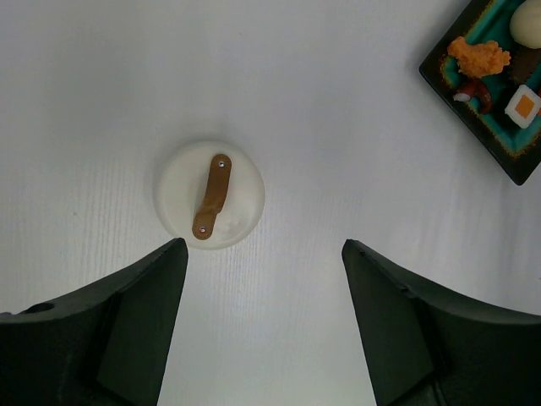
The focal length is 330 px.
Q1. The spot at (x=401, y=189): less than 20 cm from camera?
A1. no

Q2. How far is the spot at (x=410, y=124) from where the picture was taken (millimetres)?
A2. 377

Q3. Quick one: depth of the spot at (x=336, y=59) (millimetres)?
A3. 345

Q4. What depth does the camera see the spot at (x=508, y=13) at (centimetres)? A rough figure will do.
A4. 38

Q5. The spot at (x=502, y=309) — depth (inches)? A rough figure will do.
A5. 3

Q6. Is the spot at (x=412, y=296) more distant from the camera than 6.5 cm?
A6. yes

